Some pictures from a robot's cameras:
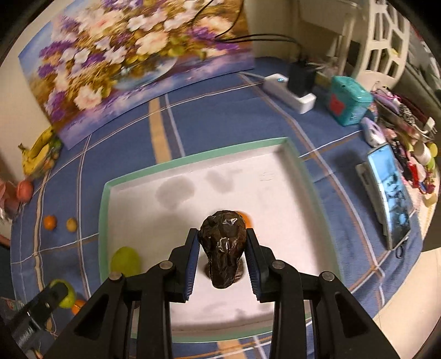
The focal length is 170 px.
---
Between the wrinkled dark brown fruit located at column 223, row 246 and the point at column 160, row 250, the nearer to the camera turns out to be the wrinkled dark brown fruit located at column 223, row 246.
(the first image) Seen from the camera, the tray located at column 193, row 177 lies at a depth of 9 in.
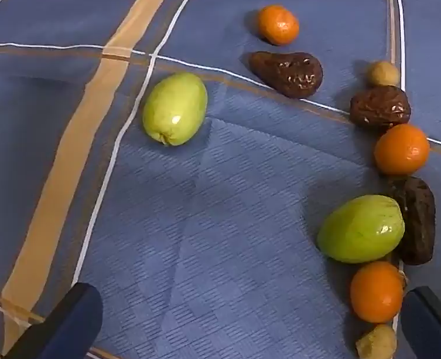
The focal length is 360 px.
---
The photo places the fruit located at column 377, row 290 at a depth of 7 in.
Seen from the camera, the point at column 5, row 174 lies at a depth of 9 in.
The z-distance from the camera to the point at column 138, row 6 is 12 in.
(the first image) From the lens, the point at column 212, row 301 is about 7 in away.
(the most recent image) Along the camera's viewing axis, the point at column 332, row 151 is 9 in out.
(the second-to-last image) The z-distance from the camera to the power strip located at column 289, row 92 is 11 in.
